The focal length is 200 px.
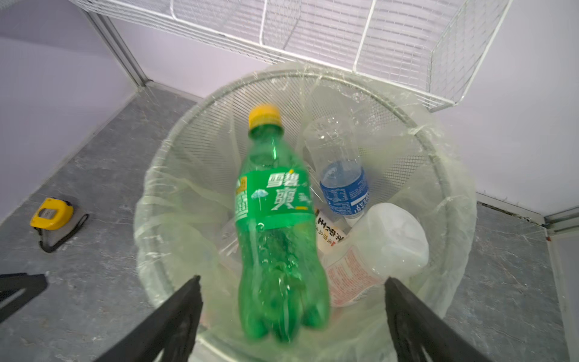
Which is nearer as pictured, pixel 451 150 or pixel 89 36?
pixel 451 150

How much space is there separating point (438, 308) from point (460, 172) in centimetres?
11.0

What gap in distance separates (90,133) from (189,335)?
71.7cm

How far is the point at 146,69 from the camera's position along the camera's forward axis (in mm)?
602

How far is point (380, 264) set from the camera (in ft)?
0.518

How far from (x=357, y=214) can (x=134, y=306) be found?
423 millimetres

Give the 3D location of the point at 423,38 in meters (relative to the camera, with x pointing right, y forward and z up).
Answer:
(0.201, 0.306, 0.194)

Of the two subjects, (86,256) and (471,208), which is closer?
(471,208)

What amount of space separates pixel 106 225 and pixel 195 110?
40.6cm

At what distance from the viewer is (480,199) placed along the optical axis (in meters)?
0.503

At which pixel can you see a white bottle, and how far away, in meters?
[384, 248], 0.155 meters

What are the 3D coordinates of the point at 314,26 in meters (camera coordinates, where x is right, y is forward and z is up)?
(0.041, 0.349, 0.240)

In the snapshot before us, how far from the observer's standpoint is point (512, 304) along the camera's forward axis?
15.37 inches

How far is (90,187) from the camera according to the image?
18.49 inches

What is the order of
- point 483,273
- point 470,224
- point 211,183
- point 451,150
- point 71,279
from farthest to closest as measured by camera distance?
point 483,273 → point 71,279 → point 211,183 → point 451,150 → point 470,224

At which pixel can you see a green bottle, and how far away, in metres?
[275, 225], 0.137 metres

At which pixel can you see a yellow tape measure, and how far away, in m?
(51, 214), 0.414 m

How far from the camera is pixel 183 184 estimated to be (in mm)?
192

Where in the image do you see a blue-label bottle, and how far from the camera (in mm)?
(343, 176), 257 mm

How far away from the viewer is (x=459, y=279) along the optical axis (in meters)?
0.153

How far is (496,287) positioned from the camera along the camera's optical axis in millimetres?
403
